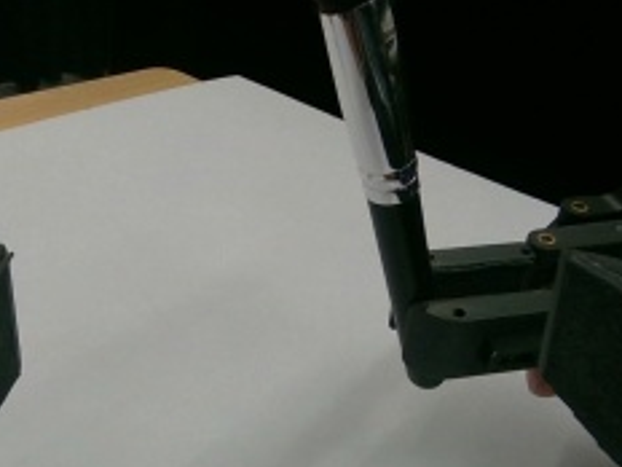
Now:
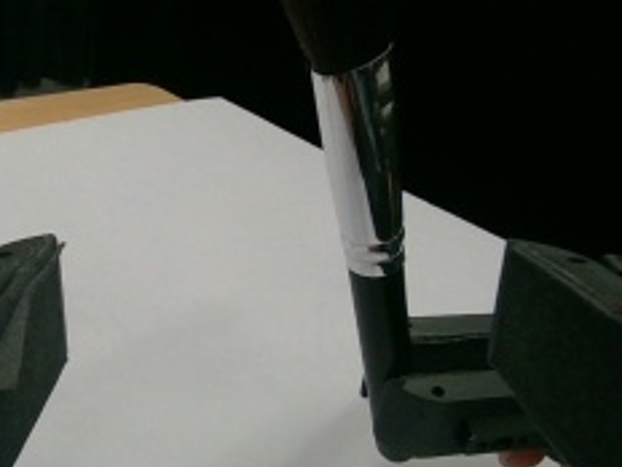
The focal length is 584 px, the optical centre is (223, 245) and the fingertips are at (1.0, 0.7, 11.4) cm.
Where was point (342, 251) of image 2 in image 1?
[361, 184]
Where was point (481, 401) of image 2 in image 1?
[501, 319]
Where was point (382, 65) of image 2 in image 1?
[384, 6]
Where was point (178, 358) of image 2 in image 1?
[204, 326]
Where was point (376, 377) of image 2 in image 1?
[401, 305]
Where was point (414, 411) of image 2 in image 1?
[438, 333]
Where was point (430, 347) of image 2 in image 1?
[452, 275]
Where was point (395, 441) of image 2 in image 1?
[421, 361]
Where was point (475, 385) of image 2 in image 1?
[496, 305]
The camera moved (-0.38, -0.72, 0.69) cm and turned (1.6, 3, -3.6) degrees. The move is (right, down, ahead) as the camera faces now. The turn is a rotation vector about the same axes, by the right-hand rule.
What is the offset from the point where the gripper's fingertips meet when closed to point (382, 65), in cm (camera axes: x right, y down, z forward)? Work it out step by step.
Match in image 1: (384, 6)
Lens distortion: small
Without the rotation = (384, 6) rotated by (-1.6, -3, 3.6) degrees = (364, 37)
Disparity in y = 37 - 65 = -28 px
Pixels from centre = 37 - 245 = -208 px
Depth = (focal length * move down - pixels from centre * move ahead) / disparity = (584 * (-0.72) - (-208) * 0.69) / (-28) = (-420.48 - (-143.52)) / (-28) = -276.96 / (-28) = 9.9 cm
Right of the camera = (x - centre x) * depth / focal length = (382 - 223) * 9.9 / 584 = 2.7 cm
Down from the camera = (y - centre y) * depth / focal length = (65 - 245) * 9.9 / 584 = -3.1 cm
Offset = (right, down, depth) - fingertips = (2.7, -3.1, 9.9) - (1.0, 0.7, 11.4) = (1.7, -3.8, -1.5) cm
Is that point where the fingertips would close? no
